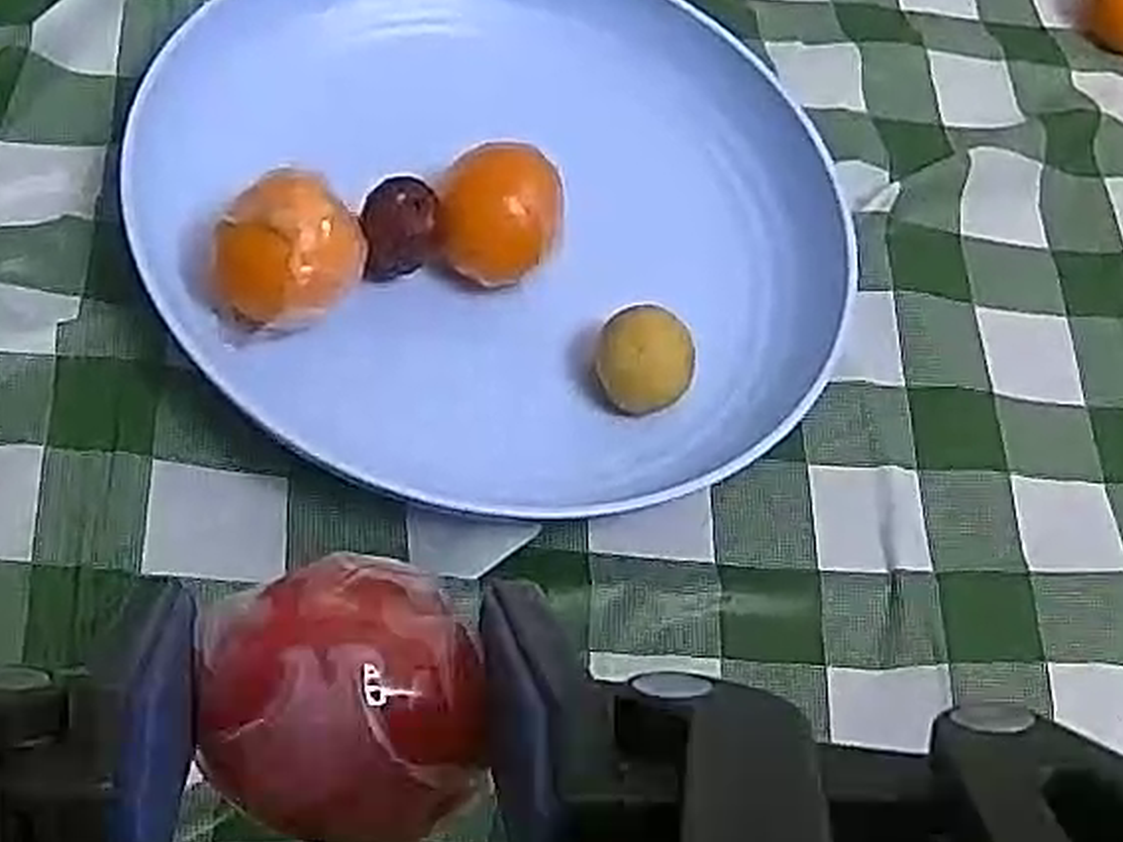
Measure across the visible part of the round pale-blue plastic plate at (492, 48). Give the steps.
Actual size: about 20.1 cm
Opposite edges: (135, 95), (836, 358)
Size in the image = sqrt((836 - 135)^2 + (358 - 95)^2) = 749 px
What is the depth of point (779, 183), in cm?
41.7
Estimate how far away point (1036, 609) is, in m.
0.35
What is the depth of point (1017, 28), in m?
0.50
